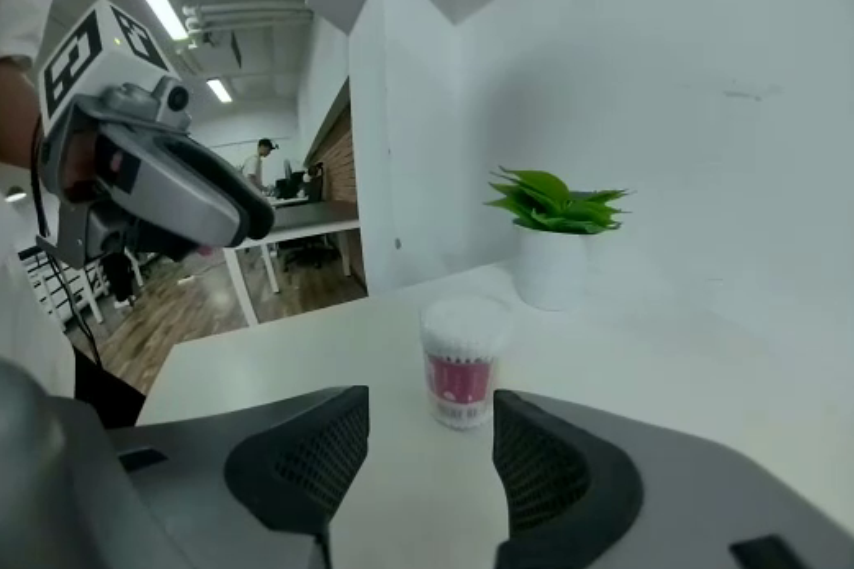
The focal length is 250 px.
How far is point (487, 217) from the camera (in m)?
0.581
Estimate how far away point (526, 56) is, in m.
0.368
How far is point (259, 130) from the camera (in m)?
3.890
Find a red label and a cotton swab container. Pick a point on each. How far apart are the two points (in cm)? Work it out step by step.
Red label: pixel (451, 382), depth: about 13.4 cm
Cotton swab container: pixel (469, 353), depth: about 12.3 cm
Difference across the image: about 2.3 cm
Depth difference = 13.4 - 12.3 = 1.1 cm
Total distance = sqrt(difference across the image^2 + depth difference^2) = sqrt(2.3^2 + 1.1^2) = 2.5 cm
